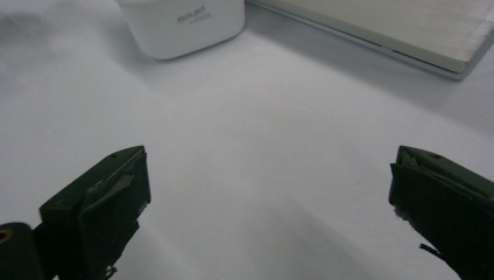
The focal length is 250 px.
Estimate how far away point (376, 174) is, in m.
0.15
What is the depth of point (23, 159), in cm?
17.6
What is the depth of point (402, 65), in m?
0.21
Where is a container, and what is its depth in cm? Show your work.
Pixel: (177, 26)
Endpoints: (131, 29), (240, 29)
Span in pixels = 240 - 131 = 109 px
Actual span ~ 9.7 cm
Depth = focal length * actual span / span in pixels = 250 * 9.7 / 109 = 22.2 cm
